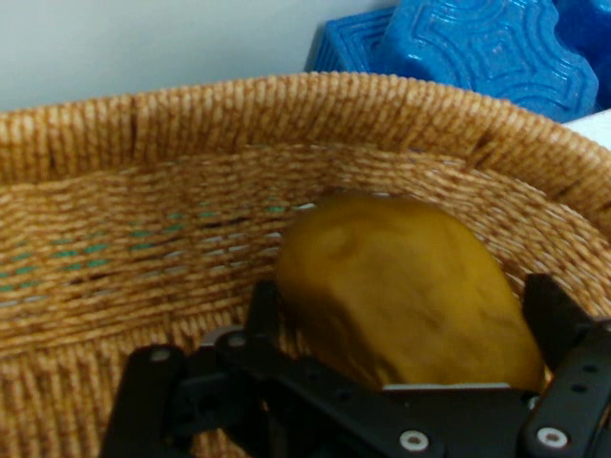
What is the distance between the camera and point x=150, y=415?
A) 19 cm
B) 6 cm
C) 11 cm
D) 33 cm
C
Where along the depth axis is the basket wall at x=191, y=124, counting from the camera?
A) 29 cm
B) 15 cm
C) 112 cm
D) 57 cm
B
Please tell me the depth of the potato at x=401, y=286 as seen from the camera.
A) 15 cm
B) 32 cm
A
Say how far the basket wall at x=191, y=124 is from the potato at x=401, y=286.
A) 7 cm
B) 11 cm
C) 4 cm
A
How far back from the lens is point x=105, y=131?
A) 8 cm
B) 14 cm
C) 25 cm
B
How far does the camera sit from point x=354, y=390?
A) 5 cm
B) 7 cm
C) 17 cm
D) 11 cm
D
